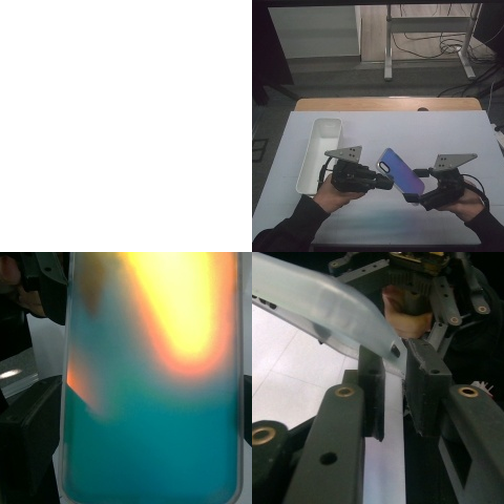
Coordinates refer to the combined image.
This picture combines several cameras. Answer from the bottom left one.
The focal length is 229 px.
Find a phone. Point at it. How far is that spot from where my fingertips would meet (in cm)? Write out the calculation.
Where the fingertips would meet: pixel (147, 391), depth ≈ 11.2 cm
Phone: pixel (154, 382), depth ≈ 8.2 cm
Ahead = object depth - fingertip depth = 8.2 - 11.2 = -3.0 cm
Right of the fingertips ≈ 0.0 cm
Down from the fingertips ≈ -0.5 cm
Straight-line distance = sqrt(ahead^2 + right^2 + down^2) = sqrt((-3.0)^2 + 0.0^2 + (-0.5)^2) = 3.0 cm
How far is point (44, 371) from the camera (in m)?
0.363
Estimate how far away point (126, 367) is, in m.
0.082
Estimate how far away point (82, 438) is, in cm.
7.9
